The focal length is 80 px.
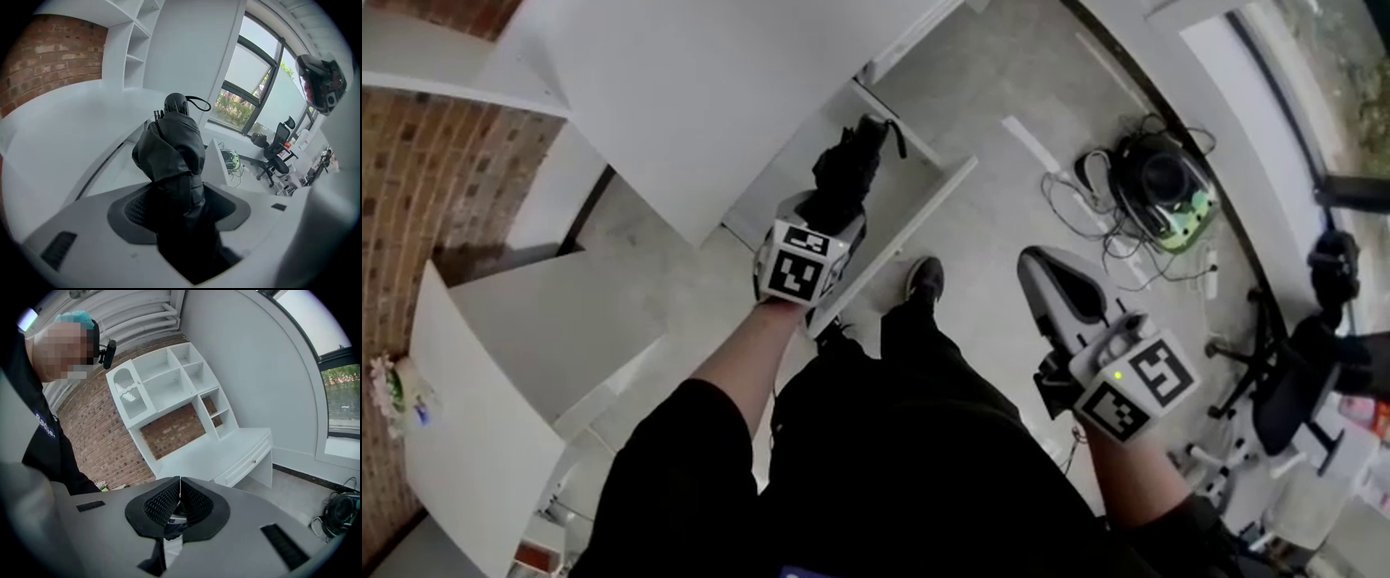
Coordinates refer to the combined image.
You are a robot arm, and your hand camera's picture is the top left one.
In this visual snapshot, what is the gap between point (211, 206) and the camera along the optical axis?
0.069 m

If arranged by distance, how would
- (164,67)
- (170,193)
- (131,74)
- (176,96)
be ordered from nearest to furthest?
(170,193)
(176,96)
(131,74)
(164,67)

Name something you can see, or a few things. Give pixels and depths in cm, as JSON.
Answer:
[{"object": "umbrella", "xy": [171, 148], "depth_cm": 7.5}]

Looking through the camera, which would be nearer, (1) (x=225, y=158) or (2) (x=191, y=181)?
(2) (x=191, y=181)

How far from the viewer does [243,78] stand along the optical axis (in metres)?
0.997

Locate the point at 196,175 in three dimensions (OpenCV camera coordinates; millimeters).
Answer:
(15, 32, 77)

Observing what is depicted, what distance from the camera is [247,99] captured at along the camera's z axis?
43.95 inches

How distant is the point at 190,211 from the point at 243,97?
1675 mm

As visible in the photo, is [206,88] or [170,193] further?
[206,88]

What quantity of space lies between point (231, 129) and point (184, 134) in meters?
1.711

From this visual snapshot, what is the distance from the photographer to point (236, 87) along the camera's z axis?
3.409ft

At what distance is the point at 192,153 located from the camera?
7.7cm

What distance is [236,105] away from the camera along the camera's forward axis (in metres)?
1.265

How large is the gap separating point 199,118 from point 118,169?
111.2cm

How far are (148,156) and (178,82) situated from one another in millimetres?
1113

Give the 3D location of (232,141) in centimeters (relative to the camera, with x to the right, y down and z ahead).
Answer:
(88.2, -1.2, 131.9)

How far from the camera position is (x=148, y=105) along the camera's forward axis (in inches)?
12.89

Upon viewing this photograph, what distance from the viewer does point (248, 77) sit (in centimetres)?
95.9
